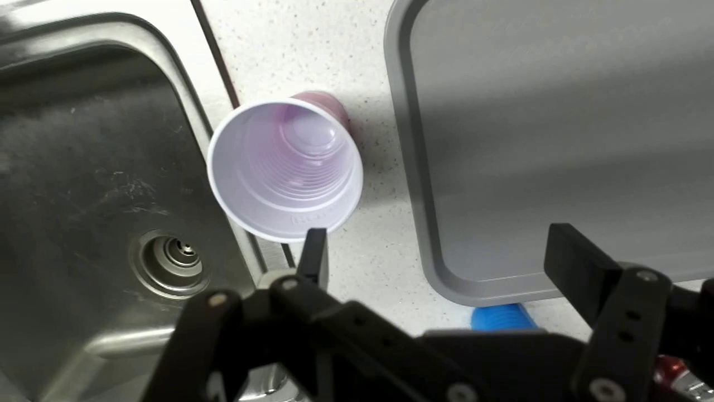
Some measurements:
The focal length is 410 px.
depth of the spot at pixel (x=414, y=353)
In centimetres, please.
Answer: Around 8.0 centimetres
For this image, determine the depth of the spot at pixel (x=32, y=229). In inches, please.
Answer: Around 20.5 inches
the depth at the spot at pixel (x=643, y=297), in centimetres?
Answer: Around 10.2 centimetres
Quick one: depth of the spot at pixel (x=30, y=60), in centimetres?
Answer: Around 33.5 centimetres
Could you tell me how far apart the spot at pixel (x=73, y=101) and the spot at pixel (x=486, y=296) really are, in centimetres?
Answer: Around 44.2 centimetres
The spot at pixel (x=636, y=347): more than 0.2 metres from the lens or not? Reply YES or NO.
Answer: NO
